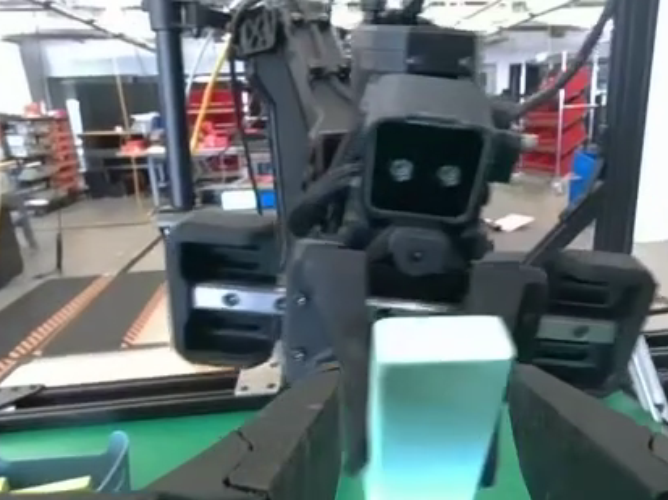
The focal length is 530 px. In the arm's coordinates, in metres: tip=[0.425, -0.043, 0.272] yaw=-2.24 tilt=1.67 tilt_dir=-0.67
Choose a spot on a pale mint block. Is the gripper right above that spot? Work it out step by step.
Pale mint block: pixel (443, 356)
Going straight down, the gripper lands at: (429, 385)
Offset right in the picture ≈ 0.003 m
Offset up in the picture ≈ 0.002 m
Picture right, in the arm's axes = (cos(yaw), sin(yaw)) = (cos(-2.24), sin(-2.24)) = (-0.620, -0.784)
Picture up, in the arm's axes = (-sin(yaw), cos(yaw)) = (0.784, -0.620)
Move = offset right * picture right + offset up * picture up = 0.003 * (-0.620, -0.784) + 0.002 * (0.784, -0.620) = (0.000, -0.004) m
New position = tip + move = (0.425, -0.043) + (0.000, -0.004) = (0.425, -0.047) m
Length of the move = sqrt(0.000^2 + (-0.004)^2) = 0.004 m
Lined up (within 0.02 m)? 0.004 < 0.02, so yes
